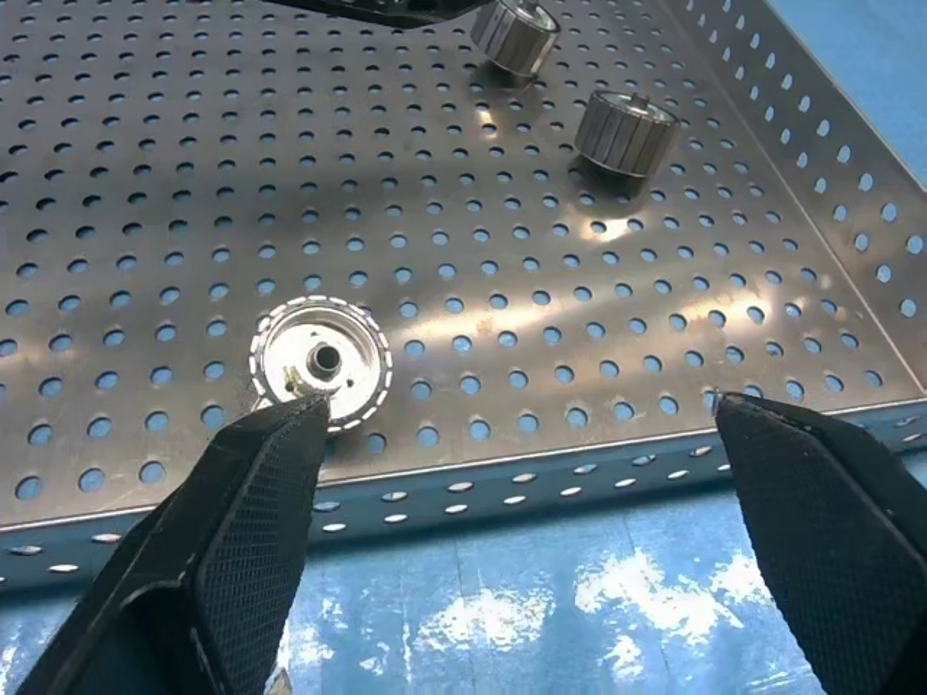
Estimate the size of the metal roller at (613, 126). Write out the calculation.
Real size ≈ 3.5 cm
Edges: (586, 113), (664, 152)
Size in the image = √((664 - 586)² + (152 - 113)²) = 87 px
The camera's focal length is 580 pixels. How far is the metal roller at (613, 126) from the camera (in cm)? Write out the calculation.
Depth = focal length · real size / size in the image = 580 · 3.5 / 87 = 23.3 cm
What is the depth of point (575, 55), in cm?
30.4
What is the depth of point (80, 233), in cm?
20.3
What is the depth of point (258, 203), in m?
0.22
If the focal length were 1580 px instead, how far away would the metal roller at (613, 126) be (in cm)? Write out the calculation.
Depth = focal length · real size / size in the image = 1580 · 3.5 / 87 = 63.6 cm
